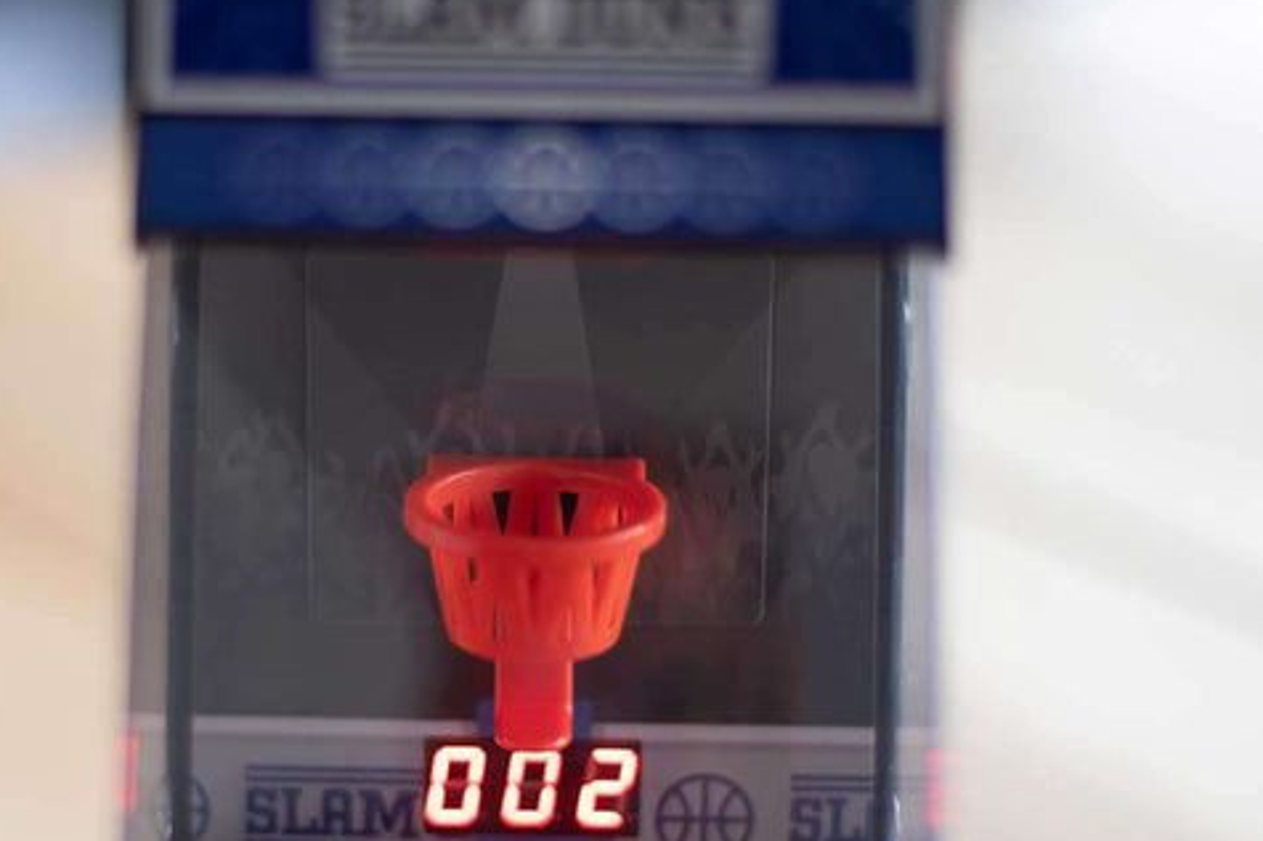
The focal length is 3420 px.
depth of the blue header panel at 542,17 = 34 cm
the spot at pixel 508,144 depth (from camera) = 34 cm
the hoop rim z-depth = 37 cm
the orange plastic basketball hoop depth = 37 cm
